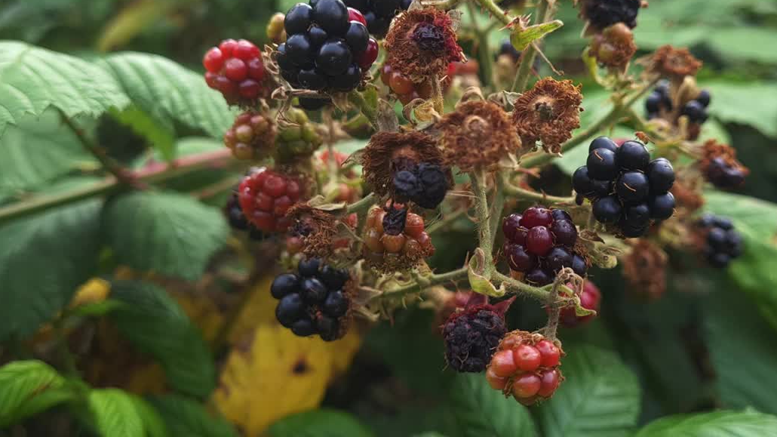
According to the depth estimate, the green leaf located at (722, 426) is seven inches from the camera.
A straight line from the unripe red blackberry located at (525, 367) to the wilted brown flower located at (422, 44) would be two inches long.
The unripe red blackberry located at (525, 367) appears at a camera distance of six inches.
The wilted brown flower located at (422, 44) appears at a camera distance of six inches.
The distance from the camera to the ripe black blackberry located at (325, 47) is six inches.
